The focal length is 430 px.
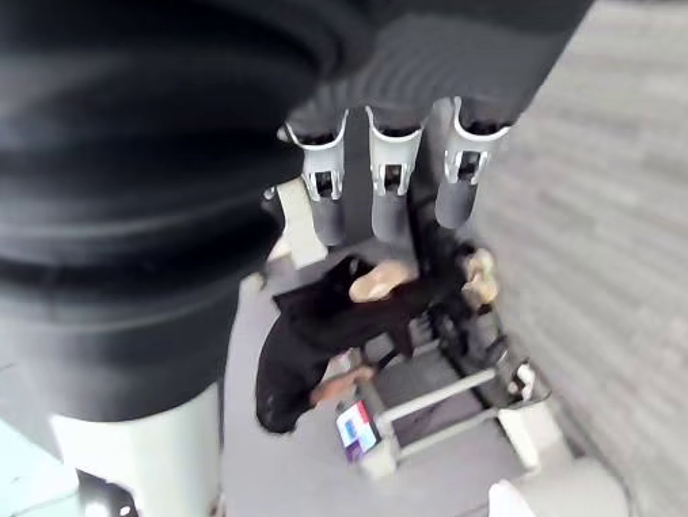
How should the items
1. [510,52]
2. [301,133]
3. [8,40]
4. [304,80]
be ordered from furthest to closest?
[301,133], [510,52], [304,80], [8,40]

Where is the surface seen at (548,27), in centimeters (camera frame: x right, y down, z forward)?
(3.5, -3.9, 8.0)

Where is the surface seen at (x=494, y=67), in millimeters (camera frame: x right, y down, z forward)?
(29, -36, 88)

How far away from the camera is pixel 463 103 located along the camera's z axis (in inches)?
4.13

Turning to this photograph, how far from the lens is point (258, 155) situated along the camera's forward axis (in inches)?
2.47

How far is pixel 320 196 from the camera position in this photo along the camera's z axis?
6.33 inches

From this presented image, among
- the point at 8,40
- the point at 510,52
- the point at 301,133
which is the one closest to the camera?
the point at 8,40

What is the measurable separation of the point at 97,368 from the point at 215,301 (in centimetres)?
2.4

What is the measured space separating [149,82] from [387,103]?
2.61 inches

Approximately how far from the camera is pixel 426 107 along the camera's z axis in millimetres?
116

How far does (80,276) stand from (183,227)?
16mm

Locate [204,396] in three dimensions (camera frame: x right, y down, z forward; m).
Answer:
(-0.032, 0.032, 0.095)

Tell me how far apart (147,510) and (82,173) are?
95mm

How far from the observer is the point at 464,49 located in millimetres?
81

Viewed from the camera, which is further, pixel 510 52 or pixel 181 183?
pixel 510 52

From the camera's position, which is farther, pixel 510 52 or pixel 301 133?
pixel 301 133

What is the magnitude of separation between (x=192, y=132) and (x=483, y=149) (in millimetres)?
106

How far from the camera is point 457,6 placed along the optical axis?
7.1 cm

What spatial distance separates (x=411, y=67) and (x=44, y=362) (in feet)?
0.28

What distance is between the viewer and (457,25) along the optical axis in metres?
0.07

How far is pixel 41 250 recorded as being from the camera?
0.06m

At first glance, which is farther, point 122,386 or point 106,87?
point 122,386

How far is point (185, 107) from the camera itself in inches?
2.10
